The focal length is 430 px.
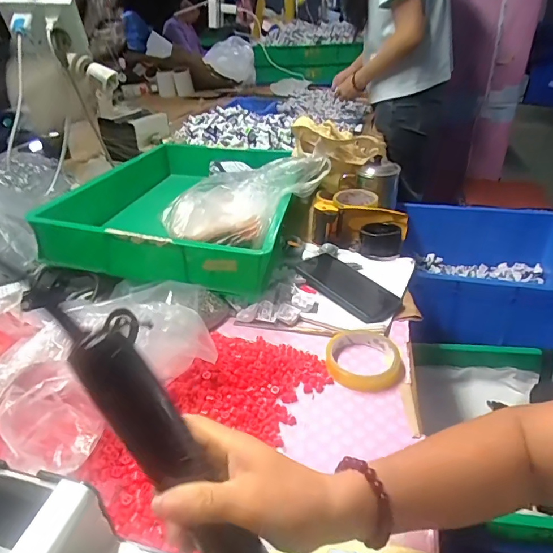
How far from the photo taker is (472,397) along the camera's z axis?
0.921 meters

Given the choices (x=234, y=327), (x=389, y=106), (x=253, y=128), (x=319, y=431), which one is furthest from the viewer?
(x=389, y=106)

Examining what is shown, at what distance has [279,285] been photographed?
660 mm

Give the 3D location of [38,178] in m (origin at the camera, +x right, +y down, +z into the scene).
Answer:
(-0.640, -0.264, 1.146)

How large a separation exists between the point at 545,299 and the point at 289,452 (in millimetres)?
862

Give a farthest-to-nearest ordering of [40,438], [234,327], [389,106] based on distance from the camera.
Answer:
[389,106], [234,327], [40,438]

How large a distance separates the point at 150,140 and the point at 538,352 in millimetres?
1147

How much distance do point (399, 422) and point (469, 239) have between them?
1107 millimetres

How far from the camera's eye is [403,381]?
20.29 inches

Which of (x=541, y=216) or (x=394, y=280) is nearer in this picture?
(x=394, y=280)

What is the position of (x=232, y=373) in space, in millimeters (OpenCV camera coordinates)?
(-53, 115, 504)

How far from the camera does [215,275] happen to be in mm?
632

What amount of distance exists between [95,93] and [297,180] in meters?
0.813

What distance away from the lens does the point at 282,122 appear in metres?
1.418

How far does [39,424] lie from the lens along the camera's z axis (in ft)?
1.227

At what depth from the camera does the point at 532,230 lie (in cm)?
137.7

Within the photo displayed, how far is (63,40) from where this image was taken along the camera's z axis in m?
0.864

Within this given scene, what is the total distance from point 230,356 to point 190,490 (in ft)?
0.934

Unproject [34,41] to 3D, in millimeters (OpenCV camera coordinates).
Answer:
(-499, -485, 881)

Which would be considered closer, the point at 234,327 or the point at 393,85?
the point at 234,327

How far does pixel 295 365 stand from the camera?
531 mm

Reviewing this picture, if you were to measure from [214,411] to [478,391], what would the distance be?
69.3 centimetres
